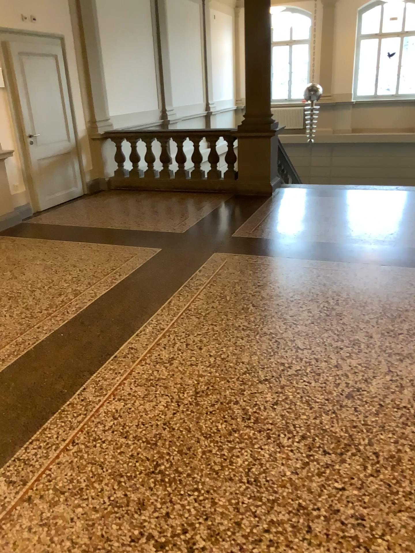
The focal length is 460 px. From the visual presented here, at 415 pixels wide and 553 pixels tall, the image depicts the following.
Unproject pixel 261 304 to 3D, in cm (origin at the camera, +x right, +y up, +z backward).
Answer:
(40, -25, -331)

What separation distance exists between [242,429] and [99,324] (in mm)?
1405

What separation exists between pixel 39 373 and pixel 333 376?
1.64 metres

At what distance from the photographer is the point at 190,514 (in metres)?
1.71

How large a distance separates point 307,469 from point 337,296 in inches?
67.6

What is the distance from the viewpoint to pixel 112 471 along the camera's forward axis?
1917mm

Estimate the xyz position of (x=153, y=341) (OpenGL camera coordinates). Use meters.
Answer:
(-0.33, -0.45, -2.89)

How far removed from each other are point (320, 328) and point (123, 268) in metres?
1.90

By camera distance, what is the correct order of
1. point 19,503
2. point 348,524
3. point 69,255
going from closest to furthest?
point 348,524
point 19,503
point 69,255

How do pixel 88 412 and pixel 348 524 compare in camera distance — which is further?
pixel 88 412

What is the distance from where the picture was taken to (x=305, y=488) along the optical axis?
1798mm

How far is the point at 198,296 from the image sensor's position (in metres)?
3.47

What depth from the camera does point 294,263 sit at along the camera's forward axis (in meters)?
4.00

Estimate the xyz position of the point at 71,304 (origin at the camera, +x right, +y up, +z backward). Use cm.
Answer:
(-101, -26, -344)

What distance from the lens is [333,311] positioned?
10.4 feet

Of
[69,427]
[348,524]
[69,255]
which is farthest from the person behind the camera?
[69,255]

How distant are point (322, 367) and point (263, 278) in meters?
1.28

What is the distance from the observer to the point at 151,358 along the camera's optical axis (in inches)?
107

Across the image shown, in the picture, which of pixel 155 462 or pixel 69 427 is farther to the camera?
pixel 69 427

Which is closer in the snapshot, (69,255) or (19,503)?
(19,503)

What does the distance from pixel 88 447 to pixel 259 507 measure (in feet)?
2.64

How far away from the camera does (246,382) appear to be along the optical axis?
8.05ft

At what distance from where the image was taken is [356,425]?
83.0 inches
